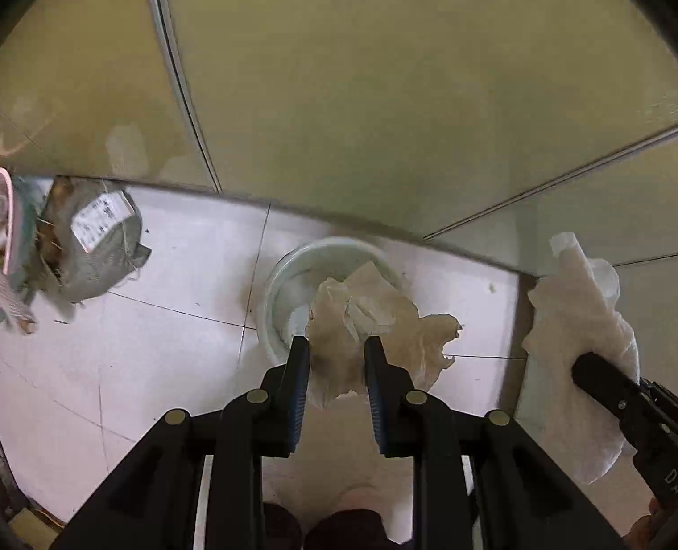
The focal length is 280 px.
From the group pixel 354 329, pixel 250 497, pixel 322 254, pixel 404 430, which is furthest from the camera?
pixel 322 254

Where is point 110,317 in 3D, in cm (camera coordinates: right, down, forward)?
(-40.6, 7.5, 35.6)

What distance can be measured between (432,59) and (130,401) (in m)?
0.60

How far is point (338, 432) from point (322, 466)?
0.08 m

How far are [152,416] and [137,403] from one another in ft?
0.12

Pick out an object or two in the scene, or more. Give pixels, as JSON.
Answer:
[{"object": "printed label", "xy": [101, 219]}]

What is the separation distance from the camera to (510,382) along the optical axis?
550 millimetres

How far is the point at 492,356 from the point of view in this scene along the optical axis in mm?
540

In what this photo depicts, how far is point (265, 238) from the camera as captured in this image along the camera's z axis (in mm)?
443

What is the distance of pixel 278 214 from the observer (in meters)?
0.45

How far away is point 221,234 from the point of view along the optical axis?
425mm

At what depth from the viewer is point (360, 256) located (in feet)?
1.04

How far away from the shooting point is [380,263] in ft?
1.04

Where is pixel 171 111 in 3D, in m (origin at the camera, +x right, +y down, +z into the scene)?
(-0.151, -0.149, 0.180)

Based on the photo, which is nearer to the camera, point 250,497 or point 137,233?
point 250,497

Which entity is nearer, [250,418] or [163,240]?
[250,418]

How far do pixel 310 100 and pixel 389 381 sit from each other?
0.19 metres

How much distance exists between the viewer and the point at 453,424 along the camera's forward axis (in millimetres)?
59
